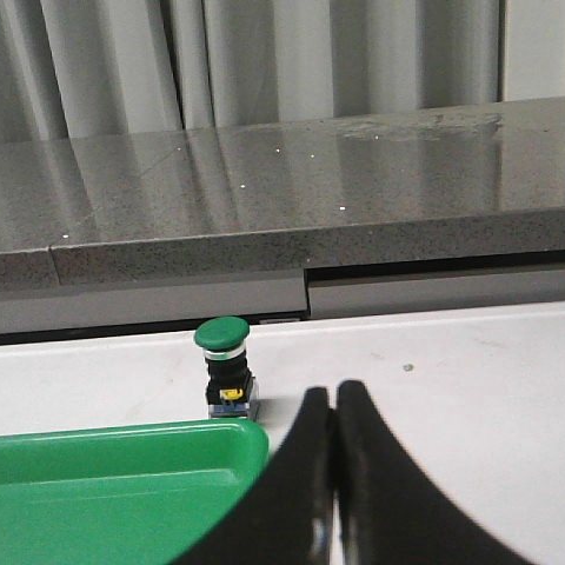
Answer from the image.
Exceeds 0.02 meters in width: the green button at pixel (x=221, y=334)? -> Yep.
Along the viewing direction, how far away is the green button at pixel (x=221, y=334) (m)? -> 0.393 meters.
